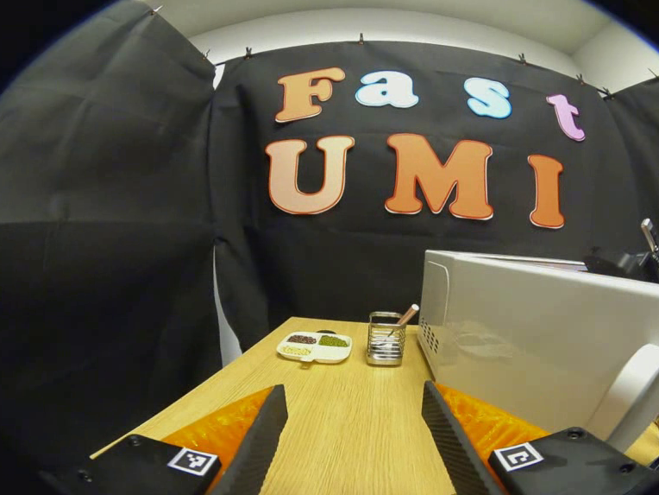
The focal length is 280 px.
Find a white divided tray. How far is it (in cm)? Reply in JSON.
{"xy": [329, 354], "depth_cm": 55.3}
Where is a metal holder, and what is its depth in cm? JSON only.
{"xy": [386, 333], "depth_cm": 56.6}
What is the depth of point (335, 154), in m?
0.858
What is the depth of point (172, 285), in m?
0.746
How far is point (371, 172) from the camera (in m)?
0.850
